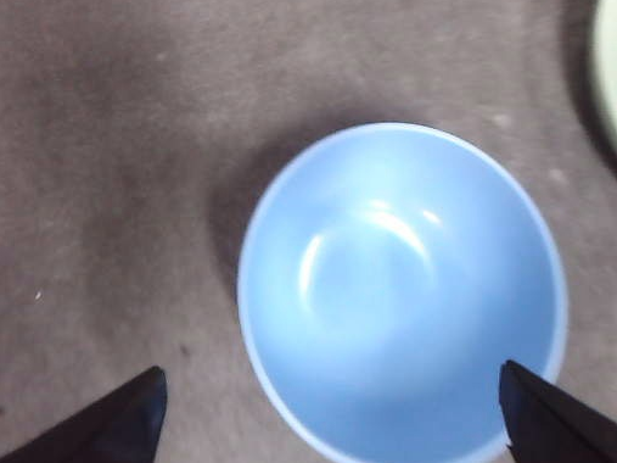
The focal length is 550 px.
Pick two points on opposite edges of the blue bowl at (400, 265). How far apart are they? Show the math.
Actual size ≈ 13.8 cm
Edges: (300, 434), (498, 164)
Size in pixels = √((498 - 300)² + (434 - 164)²) = 335 px
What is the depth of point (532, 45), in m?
0.32
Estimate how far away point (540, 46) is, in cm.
32.2
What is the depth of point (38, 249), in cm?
23.5
